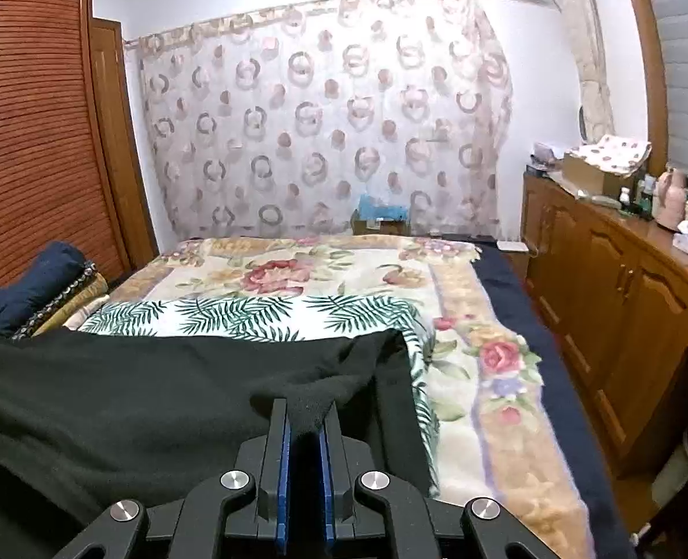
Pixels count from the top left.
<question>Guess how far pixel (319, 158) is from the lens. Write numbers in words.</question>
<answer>two hundred eighteen centimetres</answer>
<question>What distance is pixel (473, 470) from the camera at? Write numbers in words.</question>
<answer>fifty-four centimetres</answer>
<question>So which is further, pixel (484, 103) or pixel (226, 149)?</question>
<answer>pixel (226, 149)</answer>
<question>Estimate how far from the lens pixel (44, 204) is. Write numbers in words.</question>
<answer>ninety-seven centimetres</answer>
